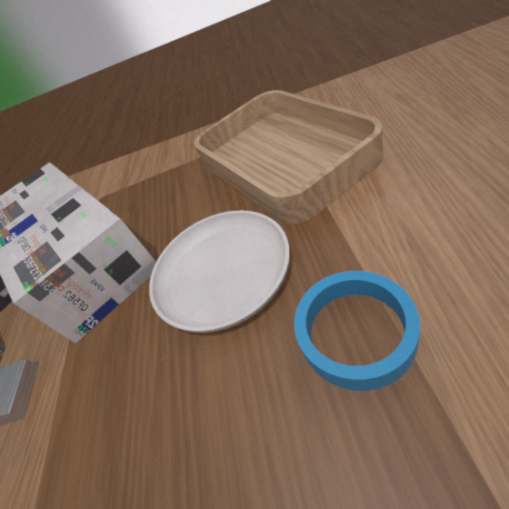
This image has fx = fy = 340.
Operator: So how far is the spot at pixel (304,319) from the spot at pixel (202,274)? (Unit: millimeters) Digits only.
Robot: 141
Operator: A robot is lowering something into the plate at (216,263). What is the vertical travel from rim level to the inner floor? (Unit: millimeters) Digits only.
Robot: 16
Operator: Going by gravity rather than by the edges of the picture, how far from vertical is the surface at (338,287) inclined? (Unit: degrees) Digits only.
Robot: 1
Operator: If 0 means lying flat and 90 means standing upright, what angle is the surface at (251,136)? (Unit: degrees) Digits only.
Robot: 0
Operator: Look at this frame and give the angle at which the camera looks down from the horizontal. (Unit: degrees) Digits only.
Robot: 46
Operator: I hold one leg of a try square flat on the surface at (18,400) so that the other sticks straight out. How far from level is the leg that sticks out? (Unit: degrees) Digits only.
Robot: 1
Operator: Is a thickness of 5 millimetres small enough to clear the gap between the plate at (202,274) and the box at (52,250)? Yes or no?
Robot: Yes
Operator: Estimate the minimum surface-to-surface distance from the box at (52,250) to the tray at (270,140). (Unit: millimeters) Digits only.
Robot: 141
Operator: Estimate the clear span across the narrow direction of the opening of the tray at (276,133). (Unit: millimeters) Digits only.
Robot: 149
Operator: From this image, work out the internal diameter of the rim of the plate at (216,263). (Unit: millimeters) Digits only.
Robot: 149
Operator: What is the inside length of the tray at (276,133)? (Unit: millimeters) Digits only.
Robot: 225
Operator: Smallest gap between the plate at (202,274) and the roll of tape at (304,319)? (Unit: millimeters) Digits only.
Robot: 29
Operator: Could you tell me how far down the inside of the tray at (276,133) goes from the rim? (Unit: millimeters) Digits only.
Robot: 33
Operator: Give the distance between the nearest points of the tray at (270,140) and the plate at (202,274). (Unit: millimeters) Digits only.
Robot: 14
